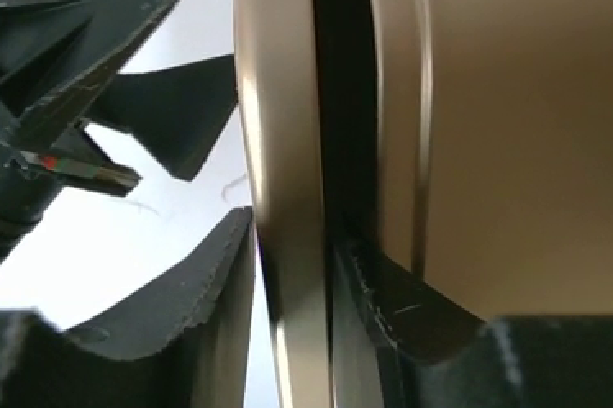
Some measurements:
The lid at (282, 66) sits 55 mm from the gripper's fingertips.
